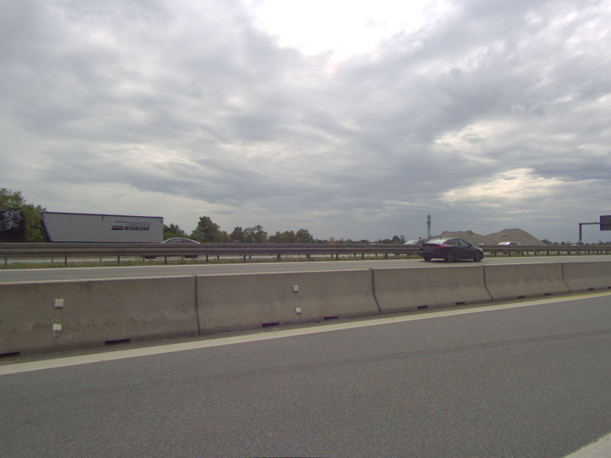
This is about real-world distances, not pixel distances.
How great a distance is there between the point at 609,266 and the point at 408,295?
9.22m

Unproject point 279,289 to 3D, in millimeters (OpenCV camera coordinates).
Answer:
(-440, 985, 6310)

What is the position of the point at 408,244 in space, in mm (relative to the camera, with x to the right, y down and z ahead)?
(5642, 817, 21120)

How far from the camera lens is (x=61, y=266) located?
13655 millimetres

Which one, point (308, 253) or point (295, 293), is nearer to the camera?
point (295, 293)

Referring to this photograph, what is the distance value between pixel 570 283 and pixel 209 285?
10.7 metres

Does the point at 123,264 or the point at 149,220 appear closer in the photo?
the point at 123,264

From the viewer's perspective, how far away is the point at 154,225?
34.1 m

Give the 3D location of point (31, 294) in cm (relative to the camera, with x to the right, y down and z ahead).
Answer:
(-339, 78, 449)

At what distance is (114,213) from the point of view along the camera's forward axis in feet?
105

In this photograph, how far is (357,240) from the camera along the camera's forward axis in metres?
26.7

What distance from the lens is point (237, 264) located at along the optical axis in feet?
53.1

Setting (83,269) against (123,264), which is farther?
(123,264)

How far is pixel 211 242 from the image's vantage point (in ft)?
60.3

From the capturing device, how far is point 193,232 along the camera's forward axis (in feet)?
240

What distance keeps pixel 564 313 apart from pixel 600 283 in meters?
6.06

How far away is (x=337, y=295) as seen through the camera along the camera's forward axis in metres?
6.95

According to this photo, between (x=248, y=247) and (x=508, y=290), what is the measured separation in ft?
41.1

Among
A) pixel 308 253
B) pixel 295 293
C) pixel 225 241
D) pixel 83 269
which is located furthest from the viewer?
pixel 308 253

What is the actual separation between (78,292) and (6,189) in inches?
2691

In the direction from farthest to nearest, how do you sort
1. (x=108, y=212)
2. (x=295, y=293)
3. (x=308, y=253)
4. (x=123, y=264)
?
(x=108, y=212), (x=308, y=253), (x=123, y=264), (x=295, y=293)

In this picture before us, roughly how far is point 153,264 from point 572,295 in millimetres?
14135

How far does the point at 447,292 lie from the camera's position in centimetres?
850
